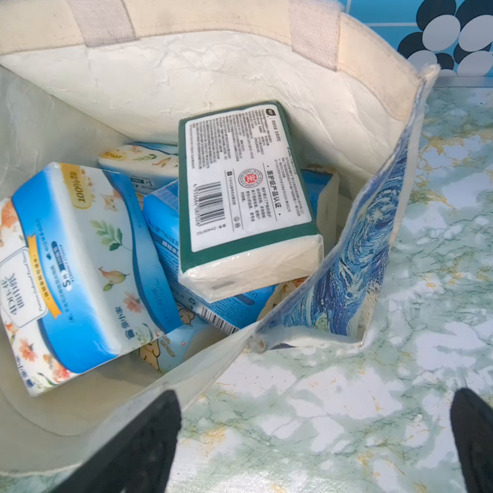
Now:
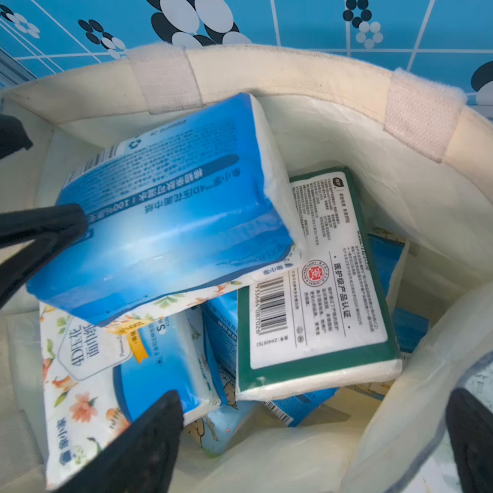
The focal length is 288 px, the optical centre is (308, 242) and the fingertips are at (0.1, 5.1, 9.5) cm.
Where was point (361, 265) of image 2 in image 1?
[290, 170]
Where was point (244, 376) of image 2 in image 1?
[185, 259]
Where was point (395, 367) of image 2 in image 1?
[317, 240]
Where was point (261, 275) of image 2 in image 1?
[199, 180]
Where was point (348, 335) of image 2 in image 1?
[279, 220]
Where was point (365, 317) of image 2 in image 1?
[293, 206]
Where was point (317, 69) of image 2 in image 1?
out of view
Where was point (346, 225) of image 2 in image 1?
[277, 143]
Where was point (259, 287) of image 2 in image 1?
[197, 189]
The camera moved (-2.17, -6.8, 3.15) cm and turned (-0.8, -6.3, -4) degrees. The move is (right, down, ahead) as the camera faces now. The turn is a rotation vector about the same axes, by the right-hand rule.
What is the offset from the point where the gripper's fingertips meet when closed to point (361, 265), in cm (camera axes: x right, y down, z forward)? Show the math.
Match in image 1: (290, 170)
Lens distortion: small
Corrected for the turn = (290, 170) rotated by (0.8, 6.3, 4) degrees = (327, 166)
Shift in y = 166 − 265 = -99 px
Pixels from centre = 166 − 242 = -76 px
Depth = (focal length × move down − pixels from centre × move ahead) / shift = (288 × (-6.8) − (-76) × 3.15) / (-99) = (-1958.4 − (-239.4)) / (-99) = -1719 / (-99) = 17.4 cm
Right of the camera = (x − centre x) × depth / focal length = (361 − 308) × 17.4 / 288 = 3.2 cm
Down from the camera = (y − centre y) × depth / focal length = (265 − 242) × 17.4 / 288 = 1.4 cm
From the fingertips = (right, down, depth) − fingertips = (3.2, 1.4, 17.4) − (0.1, 5.1, 9.5) = (3.1, -3.7, 7.9) cm
Would the fingertips close on that exact spot? no
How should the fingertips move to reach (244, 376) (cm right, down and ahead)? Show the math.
Match in image 1: (185, 259)
Lens distortion: small
Corrected for the turn = (185, 259) rotated by (0.8, 6.3, 4) degrees = (220, 247)
Shift in y = 247 − 376 = -129 px
Pixels from centre = 247 − 242 = 5 px
Depth = (focal length × move down − pixels from centre × move ahead) / shift = (288 × (-6.8) − 5 × 3.15) / (-129) = (-1958.4 − 15.75) / (-129) = -1974.15 / (-129) = 15.3 cm
Right of the camera ≈ -3.4 cm
Down from the camera ≈ 6.7 cm
From the fingertips = (right, down, depth) − fingertips = (-3.4, 6.7, 15.3) − (0.1, 5.1, 9.5) = (-3.5, 1.6, 5.8) cm
Would the fingertips close on that exact spot? no
